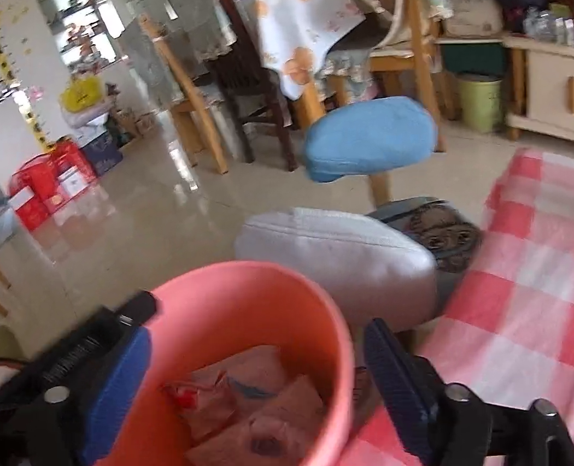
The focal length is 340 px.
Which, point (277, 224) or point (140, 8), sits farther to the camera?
point (140, 8)

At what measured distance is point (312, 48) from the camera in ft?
3.528

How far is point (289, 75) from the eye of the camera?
1.128 m

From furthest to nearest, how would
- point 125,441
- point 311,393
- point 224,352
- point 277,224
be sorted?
1. point 277,224
2. point 224,352
3. point 311,393
4. point 125,441

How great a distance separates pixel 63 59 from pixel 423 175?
3.119 metres

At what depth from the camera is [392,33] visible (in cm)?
101.1

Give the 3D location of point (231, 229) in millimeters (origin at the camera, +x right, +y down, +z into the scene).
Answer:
(-215, -15, 1291)

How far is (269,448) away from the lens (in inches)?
10.20

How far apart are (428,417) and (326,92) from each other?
1.447 meters

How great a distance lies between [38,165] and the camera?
2107mm

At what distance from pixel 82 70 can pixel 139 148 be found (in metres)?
1.010

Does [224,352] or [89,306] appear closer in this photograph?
[224,352]

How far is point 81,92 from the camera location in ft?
7.760

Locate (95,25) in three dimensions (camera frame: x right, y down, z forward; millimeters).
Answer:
(-2212, -2513, 2957)

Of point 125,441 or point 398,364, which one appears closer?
point 398,364

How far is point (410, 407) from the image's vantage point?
7.5 cm

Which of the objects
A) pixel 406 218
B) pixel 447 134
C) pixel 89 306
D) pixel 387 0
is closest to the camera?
pixel 406 218

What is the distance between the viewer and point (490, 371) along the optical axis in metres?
0.186

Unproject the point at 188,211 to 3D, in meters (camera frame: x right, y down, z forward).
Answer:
(-0.461, -0.101, 1.523)

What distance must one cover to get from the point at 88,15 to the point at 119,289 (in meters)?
3.679

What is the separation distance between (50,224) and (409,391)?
2780mm

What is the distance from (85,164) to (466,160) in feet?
8.896

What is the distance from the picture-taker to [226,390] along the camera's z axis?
0.935 ft
